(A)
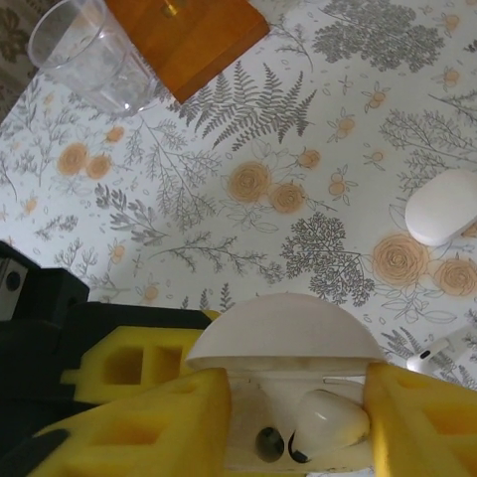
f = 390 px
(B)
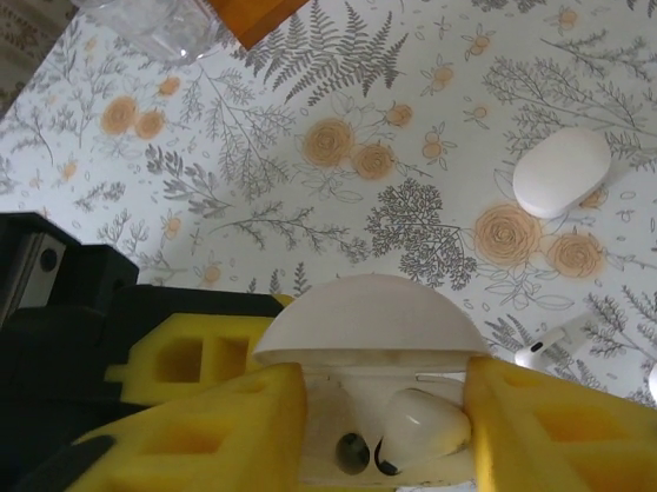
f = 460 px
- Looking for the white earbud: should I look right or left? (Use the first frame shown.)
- right
